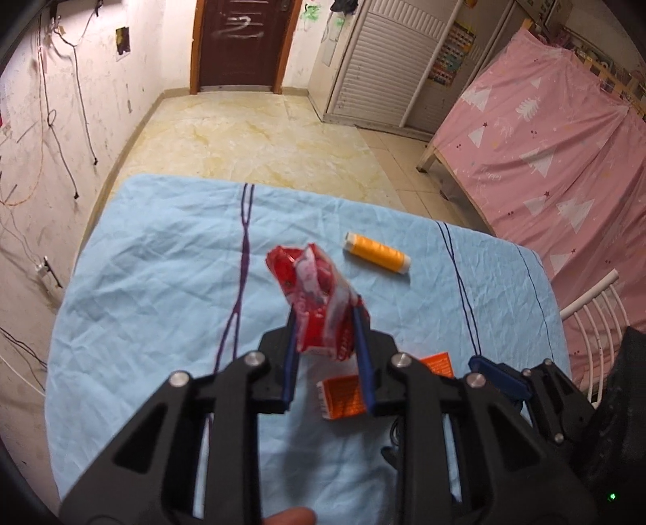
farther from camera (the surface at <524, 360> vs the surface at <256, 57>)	surface at <256, 57>
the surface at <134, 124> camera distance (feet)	3.8
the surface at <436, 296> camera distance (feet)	0.7
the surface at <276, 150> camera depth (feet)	4.9
